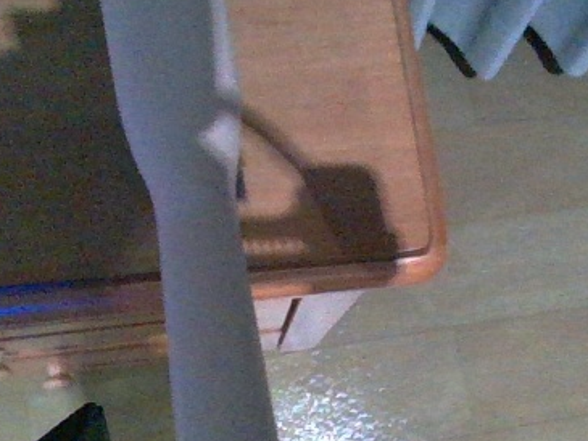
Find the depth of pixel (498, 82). 89.8 cm
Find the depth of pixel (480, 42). 80.1 cm
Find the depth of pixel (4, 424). 68.5 cm
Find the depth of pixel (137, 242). 23.8 cm
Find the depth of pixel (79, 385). 69.5 cm
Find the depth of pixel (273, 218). 24.4 cm
